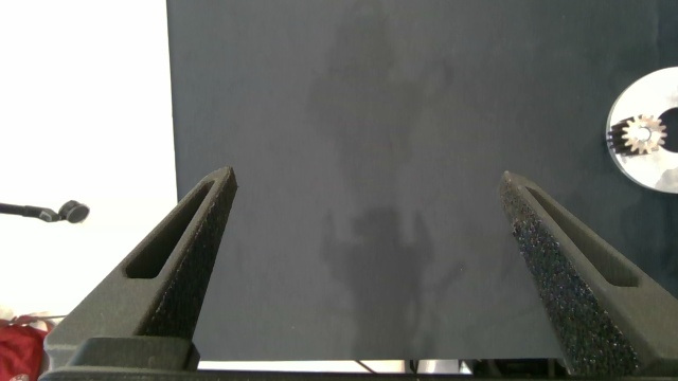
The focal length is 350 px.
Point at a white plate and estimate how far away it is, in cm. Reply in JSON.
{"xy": [662, 169], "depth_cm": 38.3}
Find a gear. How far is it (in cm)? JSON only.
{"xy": [643, 133], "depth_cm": 36.4}
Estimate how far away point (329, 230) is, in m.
0.435
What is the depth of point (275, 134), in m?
0.444
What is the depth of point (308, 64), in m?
0.441
